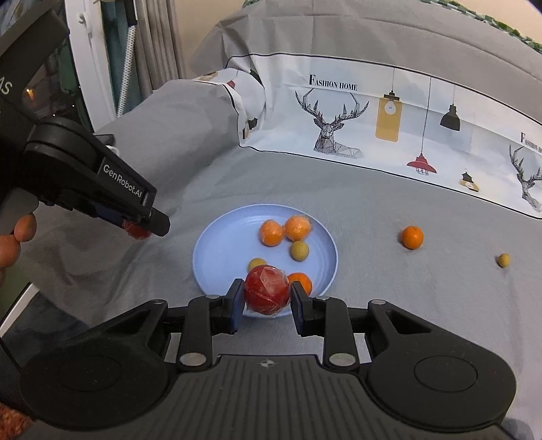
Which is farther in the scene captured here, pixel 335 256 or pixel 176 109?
pixel 176 109

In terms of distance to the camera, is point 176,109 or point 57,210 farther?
point 176,109

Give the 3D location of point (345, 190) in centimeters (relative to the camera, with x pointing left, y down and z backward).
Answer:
(-14.8, -7.2, -47.5)

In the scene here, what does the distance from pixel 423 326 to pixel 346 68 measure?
0.649 m

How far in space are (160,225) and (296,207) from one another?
0.284 meters

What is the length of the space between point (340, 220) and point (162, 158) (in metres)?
0.311

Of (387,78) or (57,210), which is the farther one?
(387,78)

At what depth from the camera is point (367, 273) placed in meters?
0.337

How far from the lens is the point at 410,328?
0.240 feet

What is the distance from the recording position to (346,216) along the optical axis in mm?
423

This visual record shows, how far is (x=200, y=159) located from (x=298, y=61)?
0.381 m

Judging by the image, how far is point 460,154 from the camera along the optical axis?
1.628 feet

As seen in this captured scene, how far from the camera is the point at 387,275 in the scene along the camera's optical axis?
1.089ft

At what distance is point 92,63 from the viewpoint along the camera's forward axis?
69.5 cm

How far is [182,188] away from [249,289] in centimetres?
37.0

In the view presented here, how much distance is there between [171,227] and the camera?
0.409m

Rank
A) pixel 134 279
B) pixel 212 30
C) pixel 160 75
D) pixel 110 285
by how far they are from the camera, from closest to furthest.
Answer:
pixel 110 285 < pixel 134 279 < pixel 212 30 < pixel 160 75

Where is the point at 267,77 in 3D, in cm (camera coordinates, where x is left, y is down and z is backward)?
(0.4, -40.4, -59.8)

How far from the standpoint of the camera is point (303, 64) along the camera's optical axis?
56.0 centimetres

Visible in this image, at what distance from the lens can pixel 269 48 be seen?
1.836 ft

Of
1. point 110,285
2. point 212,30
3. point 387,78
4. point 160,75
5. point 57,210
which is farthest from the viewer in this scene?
point 160,75

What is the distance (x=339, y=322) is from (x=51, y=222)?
0.334m

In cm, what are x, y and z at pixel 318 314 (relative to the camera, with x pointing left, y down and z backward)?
(-2.0, 3.5, -9.6)
